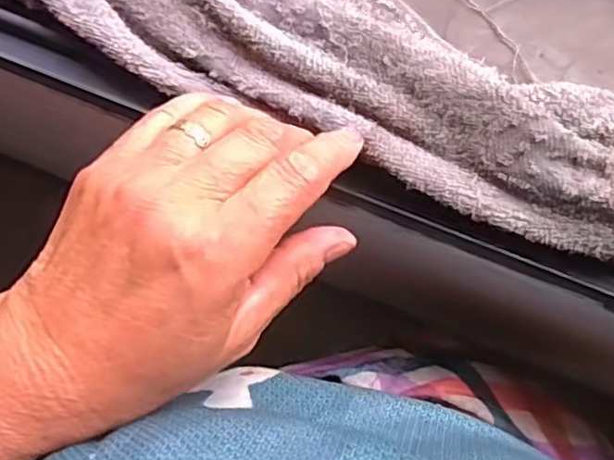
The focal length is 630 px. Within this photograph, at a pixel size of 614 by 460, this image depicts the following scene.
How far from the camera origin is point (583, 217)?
0.240 m

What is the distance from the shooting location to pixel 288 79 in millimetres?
275

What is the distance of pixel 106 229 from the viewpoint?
22.1 cm

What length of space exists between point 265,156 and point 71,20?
12.4 centimetres

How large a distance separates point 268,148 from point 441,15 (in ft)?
0.432

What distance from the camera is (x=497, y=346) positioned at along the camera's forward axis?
25.73 inches

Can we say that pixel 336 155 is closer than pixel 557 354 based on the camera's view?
Yes

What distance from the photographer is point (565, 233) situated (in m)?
0.244

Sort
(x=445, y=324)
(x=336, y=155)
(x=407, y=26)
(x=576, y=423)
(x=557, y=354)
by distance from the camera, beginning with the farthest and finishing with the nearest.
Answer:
(x=445, y=324)
(x=557, y=354)
(x=576, y=423)
(x=407, y=26)
(x=336, y=155)

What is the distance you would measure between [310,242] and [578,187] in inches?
4.19

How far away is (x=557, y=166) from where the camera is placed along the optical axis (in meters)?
0.238

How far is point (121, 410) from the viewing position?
0.752ft

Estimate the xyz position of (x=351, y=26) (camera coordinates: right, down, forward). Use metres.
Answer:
(0.019, -0.088, 0.264)

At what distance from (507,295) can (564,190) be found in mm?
431

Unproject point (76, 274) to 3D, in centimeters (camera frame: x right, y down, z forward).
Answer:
(-7.0, 1.2, 22.4)

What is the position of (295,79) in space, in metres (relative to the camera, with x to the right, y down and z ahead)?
(-0.004, -0.065, 0.272)

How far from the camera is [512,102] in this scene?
0.241m

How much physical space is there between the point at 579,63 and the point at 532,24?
0.104 feet

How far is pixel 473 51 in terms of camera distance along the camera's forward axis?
0.292 m

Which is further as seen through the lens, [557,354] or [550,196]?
[557,354]

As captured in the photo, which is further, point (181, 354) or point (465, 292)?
point (465, 292)

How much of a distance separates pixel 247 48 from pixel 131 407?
0.145 meters

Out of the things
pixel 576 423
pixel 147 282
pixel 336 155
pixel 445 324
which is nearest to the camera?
pixel 147 282
